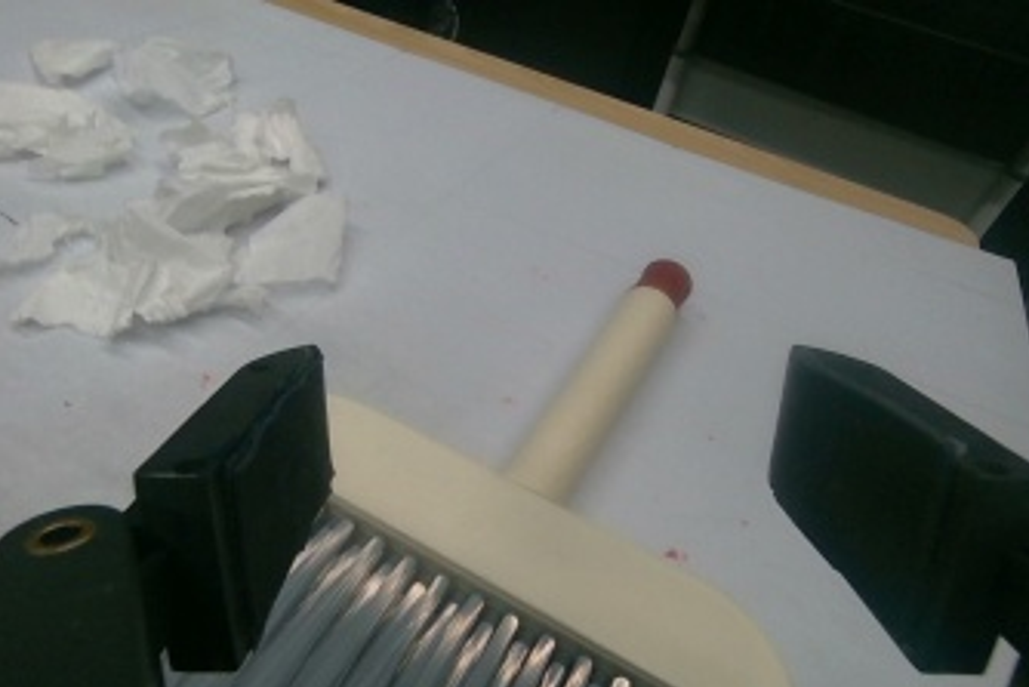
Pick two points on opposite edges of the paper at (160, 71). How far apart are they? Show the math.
True span ~ 6.8 cm
Edges: (114, 62), (228, 86)
Apparent span = sqrt((228 - 114)**2 + (86 - 62)**2) = 116 px
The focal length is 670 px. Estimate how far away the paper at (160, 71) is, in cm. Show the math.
Distance = focal length * true span / apparent span = 670 * 6.8 / 116 = 39.3 cm
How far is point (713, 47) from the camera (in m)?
1.520
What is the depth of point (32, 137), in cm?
30.5
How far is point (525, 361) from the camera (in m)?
0.255
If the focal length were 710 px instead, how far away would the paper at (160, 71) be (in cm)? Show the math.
Distance = focal length * true span / apparent span = 710 * 6.8 / 116 = 41.6 cm
